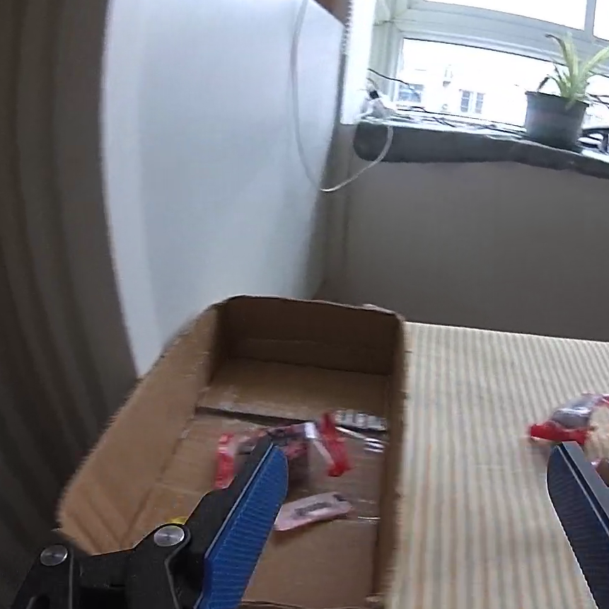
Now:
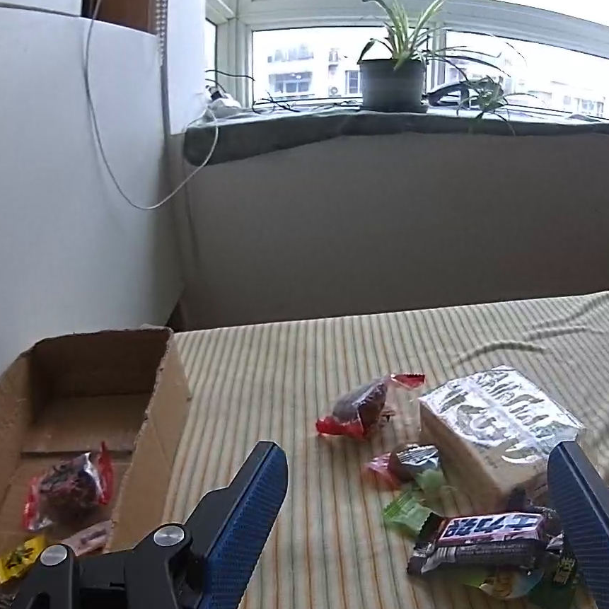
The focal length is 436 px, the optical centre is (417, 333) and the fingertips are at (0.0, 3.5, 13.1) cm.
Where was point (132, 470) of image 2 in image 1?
[385, 446]
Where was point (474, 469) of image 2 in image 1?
out of view
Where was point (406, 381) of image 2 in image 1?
out of view
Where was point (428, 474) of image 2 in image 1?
out of view
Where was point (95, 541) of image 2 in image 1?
[316, 513]
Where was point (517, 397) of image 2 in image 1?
out of view
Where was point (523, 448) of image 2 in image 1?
out of view
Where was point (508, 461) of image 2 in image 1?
out of view
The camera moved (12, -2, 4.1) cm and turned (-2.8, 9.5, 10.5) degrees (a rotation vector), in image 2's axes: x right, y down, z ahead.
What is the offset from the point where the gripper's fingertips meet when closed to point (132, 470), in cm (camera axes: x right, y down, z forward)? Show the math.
In image 1: (385, 446)
Lens distortion: too large to triangulate
Estimated depth: about 19.1 cm
Right of the camera: about -15.5 cm
Down from the camera: about 7.4 cm
From the fingertips = (right, down, depth) - fingertips = (-15.5, 7.4, 19.1) - (0.0, 3.5, 13.1) = (-15.5, 3.9, 6.0) cm
Between the fingers? no
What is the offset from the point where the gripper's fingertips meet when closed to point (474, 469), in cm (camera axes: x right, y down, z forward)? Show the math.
In image 1: out of view, so can't triangulate
Estimated depth: about 25.4 cm
Right of the camera: about 3.5 cm
Down from the camera: about 8.2 cm
From the fingertips = (right, down, depth) - fingertips = (3.5, 8.2, 25.4) - (0.0, 3.5, 13.1) = (3.5, 4.7, 12.3) cm
Between the fingers? no
